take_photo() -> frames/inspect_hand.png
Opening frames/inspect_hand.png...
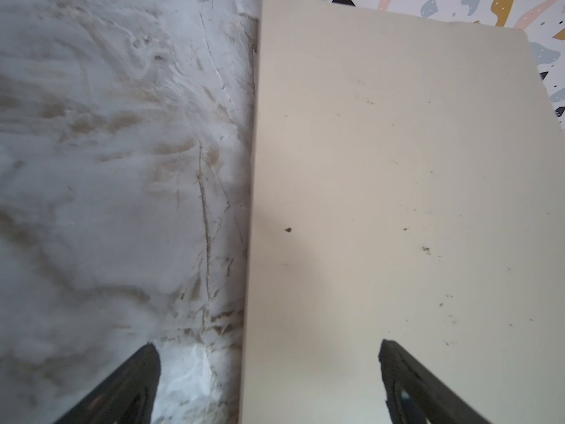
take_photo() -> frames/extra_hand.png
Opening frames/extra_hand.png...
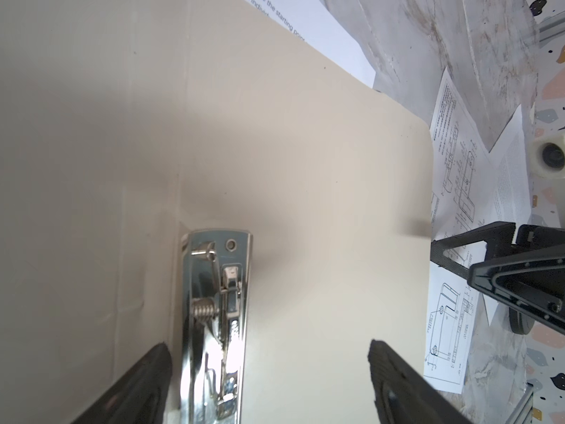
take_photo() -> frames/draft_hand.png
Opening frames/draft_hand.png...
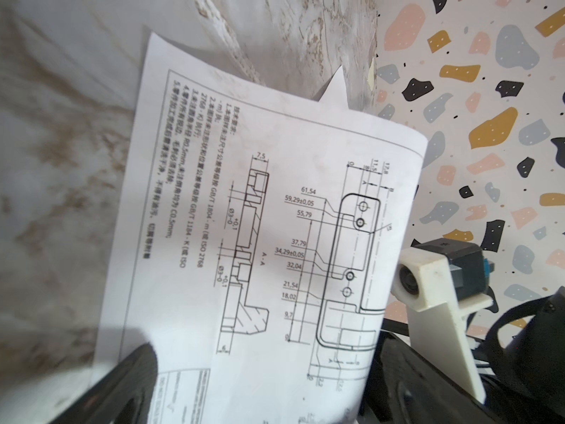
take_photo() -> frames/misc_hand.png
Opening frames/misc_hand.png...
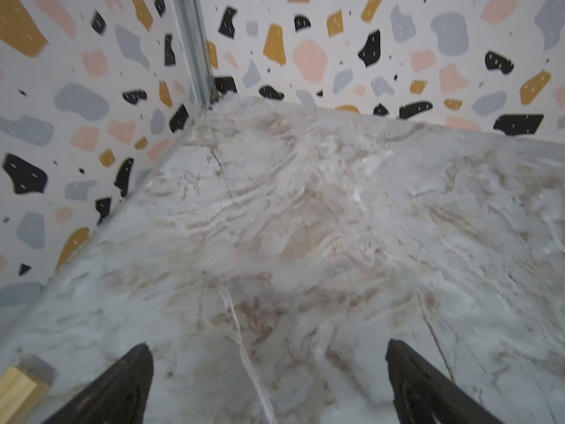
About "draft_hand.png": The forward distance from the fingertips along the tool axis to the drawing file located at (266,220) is 37 mm.
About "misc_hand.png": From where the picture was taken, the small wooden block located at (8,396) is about 168 mm away.
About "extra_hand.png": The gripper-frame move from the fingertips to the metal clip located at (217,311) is 23 mm left, 4 mm up and 20 mm forward.
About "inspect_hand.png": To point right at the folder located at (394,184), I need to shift 86 mm right and 37 mm up.
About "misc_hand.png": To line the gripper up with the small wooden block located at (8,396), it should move 184 mm left and 90 mm down.
